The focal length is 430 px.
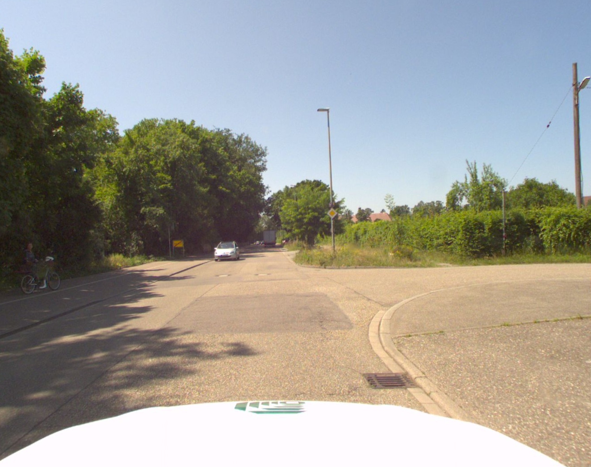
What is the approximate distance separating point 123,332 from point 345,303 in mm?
4614

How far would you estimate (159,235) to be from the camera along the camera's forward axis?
134 ft

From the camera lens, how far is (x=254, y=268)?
24127 millimetres

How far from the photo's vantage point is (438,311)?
314 inches

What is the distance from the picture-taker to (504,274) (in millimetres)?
13441

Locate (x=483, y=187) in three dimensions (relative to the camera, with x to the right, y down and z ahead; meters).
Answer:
(12.21, -2.97, 29.57)

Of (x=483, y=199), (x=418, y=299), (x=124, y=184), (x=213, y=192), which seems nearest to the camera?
(x=418, y=299)

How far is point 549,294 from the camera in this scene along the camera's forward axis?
348 inches

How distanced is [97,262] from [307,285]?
16419mm

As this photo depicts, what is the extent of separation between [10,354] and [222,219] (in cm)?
6597

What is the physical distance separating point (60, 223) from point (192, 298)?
43.4ft

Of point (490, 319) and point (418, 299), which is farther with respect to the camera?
point (418, 299)

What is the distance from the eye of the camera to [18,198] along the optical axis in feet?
49.8

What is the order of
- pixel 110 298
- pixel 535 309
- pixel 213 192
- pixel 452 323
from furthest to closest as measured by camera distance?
pixel 213 192
pixel 110 298
pixel 535 309
pixel 452 323

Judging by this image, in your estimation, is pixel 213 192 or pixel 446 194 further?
pixel 213 192

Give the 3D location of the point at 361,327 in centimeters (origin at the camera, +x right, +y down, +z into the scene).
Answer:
(105, 152, 720)

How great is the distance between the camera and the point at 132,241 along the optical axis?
37.3m

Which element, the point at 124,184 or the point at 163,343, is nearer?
the point at 163,343

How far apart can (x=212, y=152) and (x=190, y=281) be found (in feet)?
146

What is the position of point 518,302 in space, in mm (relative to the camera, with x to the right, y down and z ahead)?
(4077, 1252, 8326)

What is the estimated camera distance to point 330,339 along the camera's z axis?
6557 mm

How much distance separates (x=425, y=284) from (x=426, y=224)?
1255 cm

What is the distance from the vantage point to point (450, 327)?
6860mm
